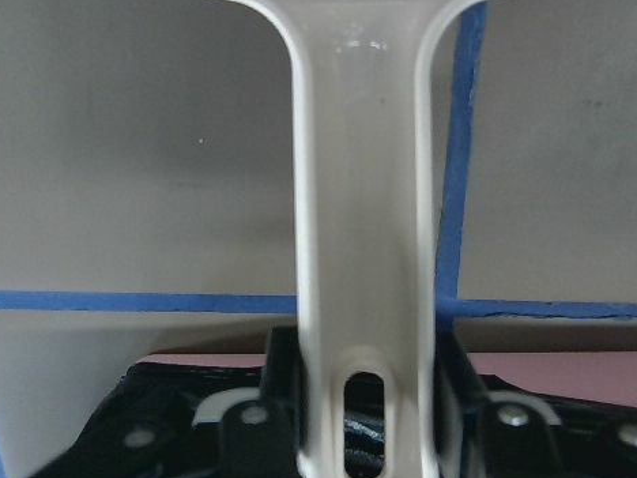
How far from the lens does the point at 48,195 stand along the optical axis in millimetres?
276

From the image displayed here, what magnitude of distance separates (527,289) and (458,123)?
8.4cm

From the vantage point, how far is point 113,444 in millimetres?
101

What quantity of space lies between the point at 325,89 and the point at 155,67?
13.8cm

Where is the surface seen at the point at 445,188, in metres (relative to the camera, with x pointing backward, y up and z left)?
(-0.274, 0.022, -0.055)

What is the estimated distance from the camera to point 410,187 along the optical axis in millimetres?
145

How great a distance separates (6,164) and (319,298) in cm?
19.0

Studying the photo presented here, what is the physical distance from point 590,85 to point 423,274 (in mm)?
159

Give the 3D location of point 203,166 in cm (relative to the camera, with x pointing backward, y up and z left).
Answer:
(-27.1, 3.1, 5.0)

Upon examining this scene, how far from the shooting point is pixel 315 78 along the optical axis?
142mm

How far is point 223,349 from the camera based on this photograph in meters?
0.302

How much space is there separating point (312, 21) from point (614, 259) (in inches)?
8.03

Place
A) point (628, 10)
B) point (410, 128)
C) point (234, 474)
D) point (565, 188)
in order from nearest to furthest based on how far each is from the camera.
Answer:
point (234, 474) → point (410, 128) → point (628, 10) → point (565, 188)

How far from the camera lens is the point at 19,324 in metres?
0.299

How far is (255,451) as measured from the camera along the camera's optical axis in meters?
0.098

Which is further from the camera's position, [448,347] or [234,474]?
[448,347]

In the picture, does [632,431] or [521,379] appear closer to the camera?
[632,431]

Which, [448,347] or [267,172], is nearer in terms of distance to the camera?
[448,347]

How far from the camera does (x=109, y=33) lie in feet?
0.829

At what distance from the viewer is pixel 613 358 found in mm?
293

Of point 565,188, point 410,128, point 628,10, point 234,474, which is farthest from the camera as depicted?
point 565,188

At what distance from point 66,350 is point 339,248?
0.208m

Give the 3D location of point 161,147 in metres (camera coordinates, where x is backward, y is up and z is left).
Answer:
(-0.268, 0.039, 0.067)
